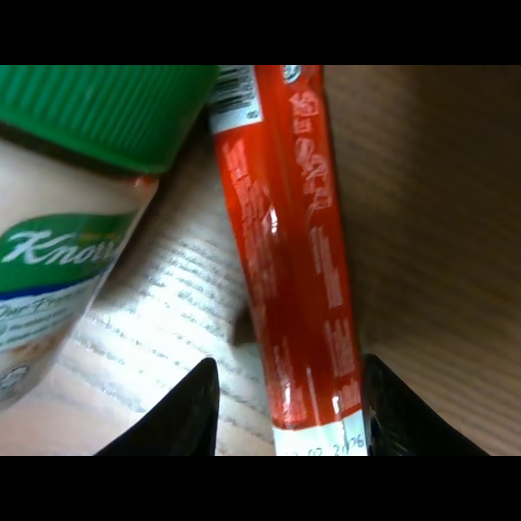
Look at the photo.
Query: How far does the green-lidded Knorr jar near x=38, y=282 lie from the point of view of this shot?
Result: 57 mm
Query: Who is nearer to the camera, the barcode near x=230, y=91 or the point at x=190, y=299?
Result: the barcode near x=230, y=91
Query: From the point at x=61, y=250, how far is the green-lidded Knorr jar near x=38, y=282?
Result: 6 mm
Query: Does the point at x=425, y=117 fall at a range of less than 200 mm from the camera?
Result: yes
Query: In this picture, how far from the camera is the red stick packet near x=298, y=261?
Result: 91 mm
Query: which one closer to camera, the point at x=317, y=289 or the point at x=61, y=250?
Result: the point at x=61, y=250
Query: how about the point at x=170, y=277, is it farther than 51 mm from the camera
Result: yes
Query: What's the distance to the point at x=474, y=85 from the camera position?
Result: 88 mm
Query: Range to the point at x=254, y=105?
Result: 86 mm
